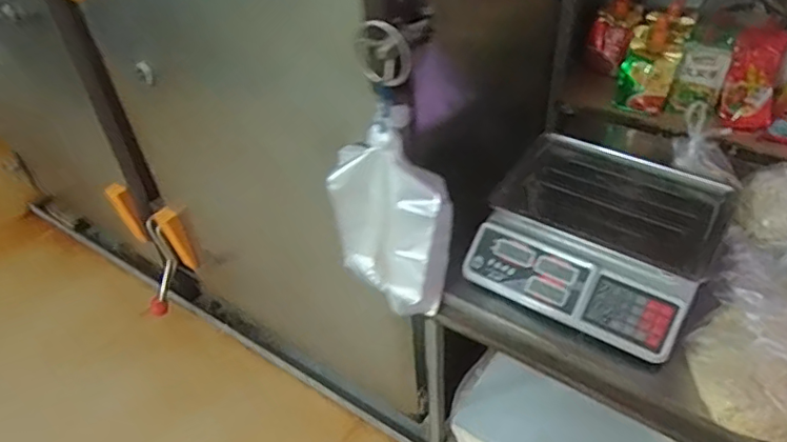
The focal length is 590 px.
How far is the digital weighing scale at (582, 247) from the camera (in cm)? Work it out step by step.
Opposite edges: (496, 188), (703, 280)
Actual size: about 36.5 cm
Size in pixels = sqrt((703 - 496)^2 + (280 - 188)^2) = 227 px
Distance = focal length * actual size / size in pixels = 590 * 36.5 / 227 = 94.9 cm
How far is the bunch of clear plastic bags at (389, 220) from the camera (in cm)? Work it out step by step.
Opposite edges: (376, 123), (420, 314)
Actual size: about 31.2 cm
Size in pixels = sqrt((420 - 376)^2 + (314 - 123)^2) = 196 px
Distance = focal length * actual size / size in pixels = 590 * 31.2 / 196 = 93.9 cm
